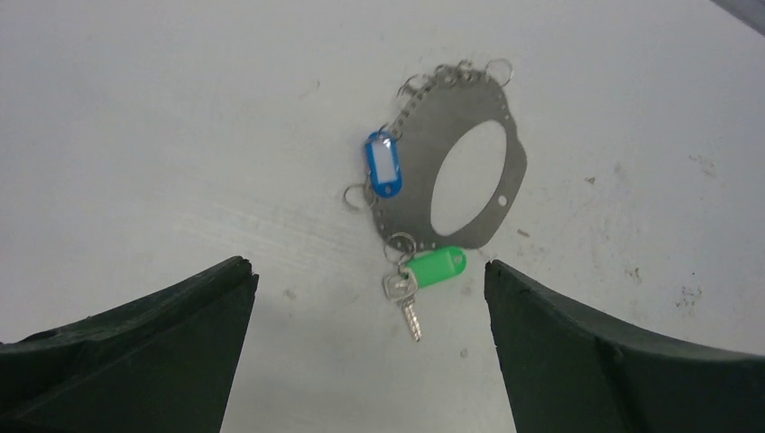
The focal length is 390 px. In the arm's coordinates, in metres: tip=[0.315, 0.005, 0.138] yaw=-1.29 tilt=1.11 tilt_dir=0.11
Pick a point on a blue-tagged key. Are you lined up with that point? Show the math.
Blue-tagged key: at (381, 151)
Spot straight below the gripper: (315, 280)
Error right in the image ≈ 0.042 m
Error up in the image ≈ 0.094 m
Image right, in the arm's axes = (cos(yaw), sin(yaw)) = (cos(-1.29), sin(-1.29)) = (0.277, -0.961)
Image up, in the arm's axes = (-sin(yaw), cos(yaw)) = (0.961, 0.277)
Move = error right × image right + error up × image up = 0.042 × (0.277, -0.961) + 0.094 × (0.961, 0.277) = (0.102, -0.014) m
New position = tip + move = (0.315, 0.005) + (0.102, -0.014) = (0.417, -0.009) m
Distance to move = √(0.102² + (-0.014)²) = 0.103 m
Lined up (within 0.02 m)? 0.103 ≥ 0.02, so no
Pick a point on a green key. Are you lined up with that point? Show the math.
Green key: at (439, 265)
Spot straight below the gripper: (315, 280)
Error right in the image ≈ 0.090 m
Error up in the image ≈ 0.012 m
Image right, in the arm's axes = (cos(yaw), sin(yaw)) = (cos(-1.29), sin(-1.29)) = (0.277, -0.961)
Image up, in the arm's axes = (-sin(yaw), cos(yaw)) = (0.961, 0.277)
Move = error right × image right + error up × image up = 0.090 × (0.277, -0.961) + 0.012 × (0.961, 0.277) = (0.036, -0.083) m
New position = tip + move = (0.315, 0.005) + (0.036, -0.083) = (0.351, -0.078) m
Distance to move = √(0.036² + (-0.083)²) = 0.090 m
Lined up (within 0.02 m)? 0.090 ≥ 0.02, so no
